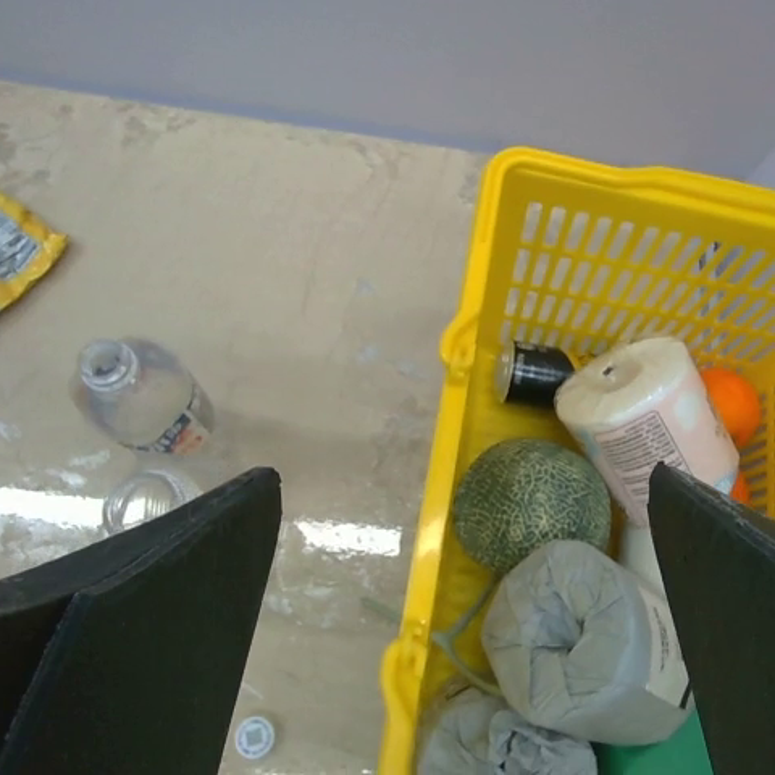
### Project the fingertip-to-small labelled bottle located at (134, 388) vector onto the approach axis: how long is it in inches?
6.5 inches.

### Left or right: which way must the jaws travel to line up with the small labelled bottle located at (134, 388)?
Left.

### I want to know the distance between the gripper fingertips and the white cap located at (255, 733). Give it in inches.
17.1 inches.

